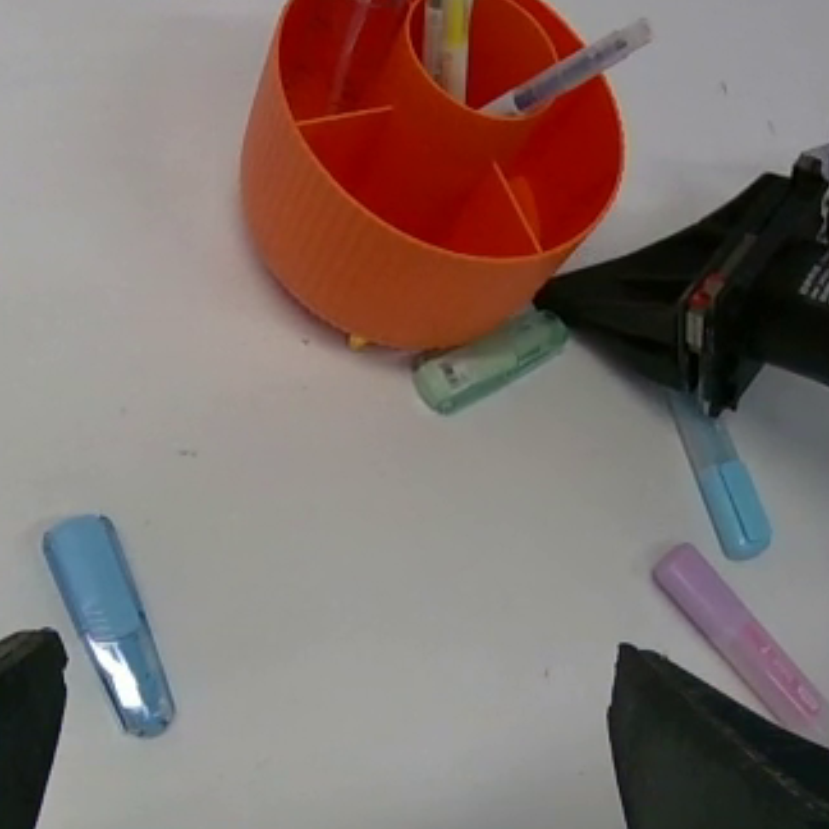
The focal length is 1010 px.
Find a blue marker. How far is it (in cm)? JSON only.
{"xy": [715, 461], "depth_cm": 48.4}
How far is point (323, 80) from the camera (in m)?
0.400
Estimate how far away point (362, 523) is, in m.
0.425
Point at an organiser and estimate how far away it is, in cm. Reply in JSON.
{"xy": [390, 264], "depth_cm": 37.7}
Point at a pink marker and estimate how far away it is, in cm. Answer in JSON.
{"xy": [686, 576], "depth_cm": 45.5}
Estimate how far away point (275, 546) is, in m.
0.409
